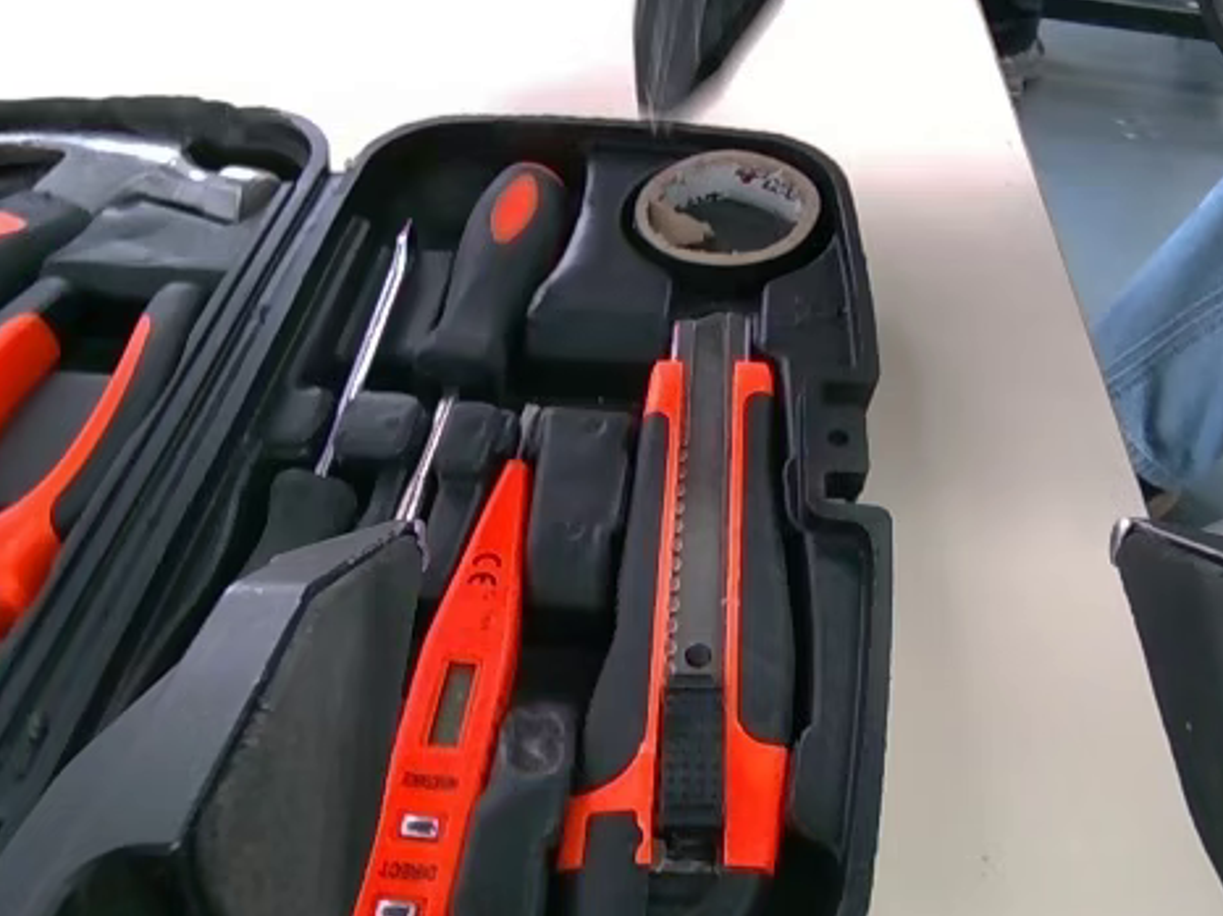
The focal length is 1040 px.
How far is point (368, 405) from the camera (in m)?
0.233
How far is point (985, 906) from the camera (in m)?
0.185
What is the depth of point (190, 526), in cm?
20.7
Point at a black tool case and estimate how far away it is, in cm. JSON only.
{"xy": [169, 744], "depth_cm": 6.3}
